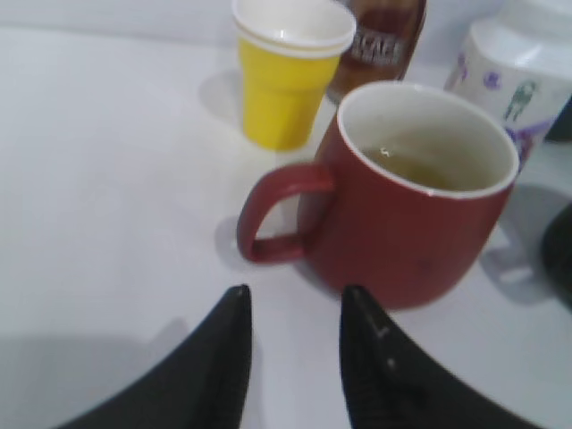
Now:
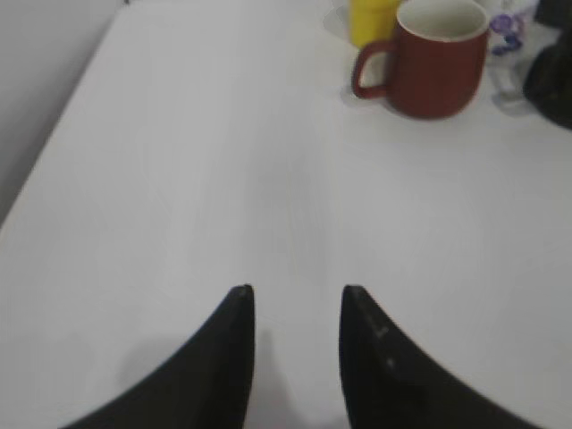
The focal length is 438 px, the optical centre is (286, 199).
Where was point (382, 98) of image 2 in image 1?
[298, 255]
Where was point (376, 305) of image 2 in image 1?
on the gripper
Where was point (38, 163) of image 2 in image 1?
out of view
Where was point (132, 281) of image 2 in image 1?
out of view
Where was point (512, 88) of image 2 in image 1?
[507, 245]
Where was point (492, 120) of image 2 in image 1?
[492, 316]
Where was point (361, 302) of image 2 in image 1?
on the gripper
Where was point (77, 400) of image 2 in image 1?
out of view
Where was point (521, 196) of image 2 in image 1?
out of view
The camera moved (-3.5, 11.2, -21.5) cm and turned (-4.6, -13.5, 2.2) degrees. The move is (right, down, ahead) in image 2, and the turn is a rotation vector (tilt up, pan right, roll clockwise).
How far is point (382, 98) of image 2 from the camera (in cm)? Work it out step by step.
Match in image 1: (298, 255)
Lens distortion: small
Without the rotation = (298, 255) rotated by (4.6, 13.5, -2.2) degrees = (405, 218)
Shift in y = 218 - 98 = 120 px
Pixels from centre = 218 - 199 = 19 px
Depth = (focal length · move down - pixels from centre · move ahead) / shift = (438 · 11.2 - 19 · (-21.5)) / 120 = (4905.6 - (-408.5)) / 120 = 5314.1 / 120 = 44.3 cm
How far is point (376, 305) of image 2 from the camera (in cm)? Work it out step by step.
Match in image 1: it moves with the camera, so can't triangulate
Depth by eye ≈ 10.3 cm
